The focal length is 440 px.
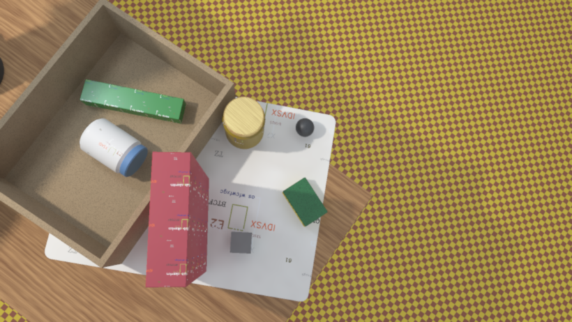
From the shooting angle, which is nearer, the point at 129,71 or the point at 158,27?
the point at 129,71

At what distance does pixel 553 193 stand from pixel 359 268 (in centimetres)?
82.6

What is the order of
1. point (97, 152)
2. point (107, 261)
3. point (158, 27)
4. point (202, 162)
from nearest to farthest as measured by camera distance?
point (107, 261)
point (97, 152)
point (202, 162)
point (158, 27)

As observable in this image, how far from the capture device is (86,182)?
2.893 ft

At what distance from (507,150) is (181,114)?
1361 millimetres

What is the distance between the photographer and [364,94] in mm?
1714

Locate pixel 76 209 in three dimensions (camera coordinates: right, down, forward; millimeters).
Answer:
(-417, 97, 871)

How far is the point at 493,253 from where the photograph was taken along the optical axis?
1.645 meters

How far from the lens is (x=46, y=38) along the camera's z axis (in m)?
0.930

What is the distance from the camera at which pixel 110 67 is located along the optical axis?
3.041 ft

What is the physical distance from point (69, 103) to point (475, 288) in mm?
1473

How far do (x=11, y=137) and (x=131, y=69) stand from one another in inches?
10.41

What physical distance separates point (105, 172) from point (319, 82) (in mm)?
1013

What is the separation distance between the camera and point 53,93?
0.853 m

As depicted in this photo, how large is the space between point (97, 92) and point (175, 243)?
43.7cm

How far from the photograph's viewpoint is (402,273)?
160.6cm

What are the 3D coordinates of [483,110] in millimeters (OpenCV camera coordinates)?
(786, -202, 1743)

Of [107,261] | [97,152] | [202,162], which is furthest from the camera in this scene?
[202,162]

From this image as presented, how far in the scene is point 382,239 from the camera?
1621mm

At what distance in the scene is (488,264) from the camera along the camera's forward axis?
1637 mm

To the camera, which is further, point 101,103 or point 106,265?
point 101,103

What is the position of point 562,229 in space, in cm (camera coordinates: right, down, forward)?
(106.4, 26.4, 168.4)
